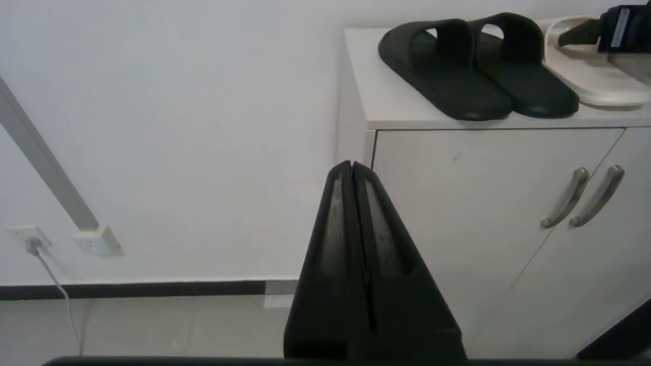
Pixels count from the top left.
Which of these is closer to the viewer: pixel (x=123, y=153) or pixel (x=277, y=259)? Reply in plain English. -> Looks like pixel (x=123, y=153).
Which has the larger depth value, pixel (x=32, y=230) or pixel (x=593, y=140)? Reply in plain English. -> My answer is pixel (x=32, y=230).
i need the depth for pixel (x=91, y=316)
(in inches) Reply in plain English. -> Maybe 28.6 inches.
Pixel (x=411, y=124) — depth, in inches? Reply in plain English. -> Maybe 9.4 inches.
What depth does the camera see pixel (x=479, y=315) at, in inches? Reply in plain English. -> About 18.0 inches.
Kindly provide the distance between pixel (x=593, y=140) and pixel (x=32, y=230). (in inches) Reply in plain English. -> Close to 32.9 inches.
